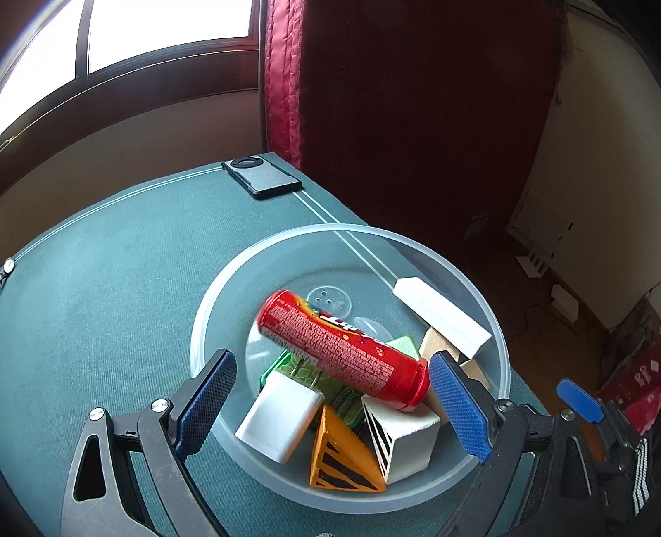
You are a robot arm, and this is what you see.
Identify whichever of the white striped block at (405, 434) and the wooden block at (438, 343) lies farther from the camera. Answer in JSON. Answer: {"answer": "wooden block"}
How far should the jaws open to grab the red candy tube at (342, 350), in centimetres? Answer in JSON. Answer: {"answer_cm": 2.8}
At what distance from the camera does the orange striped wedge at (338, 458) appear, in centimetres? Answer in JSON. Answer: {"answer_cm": 9.7}
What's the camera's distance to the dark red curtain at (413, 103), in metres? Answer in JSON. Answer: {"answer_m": 0.418}
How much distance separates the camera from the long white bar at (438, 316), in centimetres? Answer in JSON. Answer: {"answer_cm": 18.5}
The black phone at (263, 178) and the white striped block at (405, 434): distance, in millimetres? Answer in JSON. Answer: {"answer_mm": 361}
